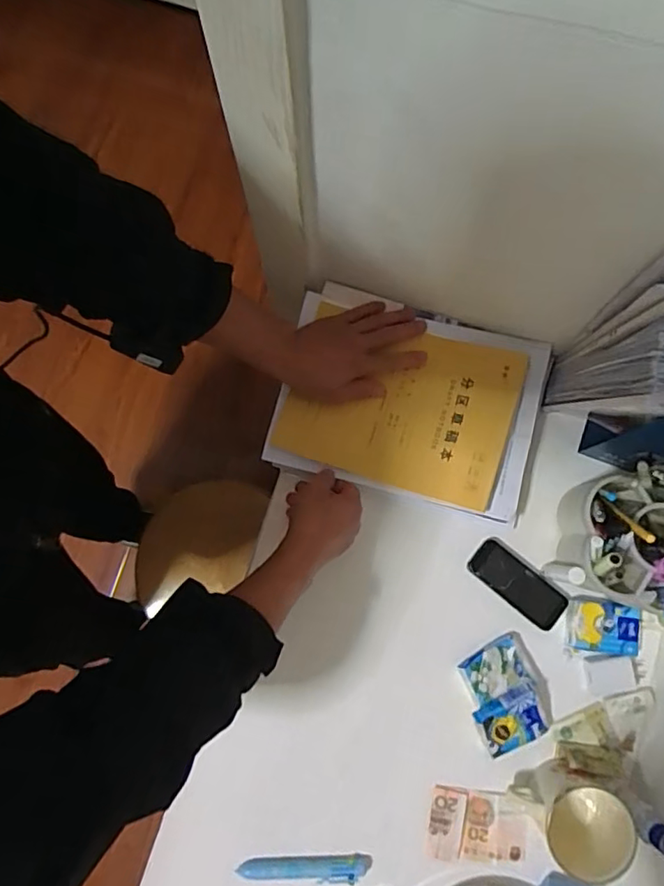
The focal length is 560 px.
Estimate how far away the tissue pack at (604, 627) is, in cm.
64.0
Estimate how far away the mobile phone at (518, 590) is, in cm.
65.5
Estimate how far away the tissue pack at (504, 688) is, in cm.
62.1
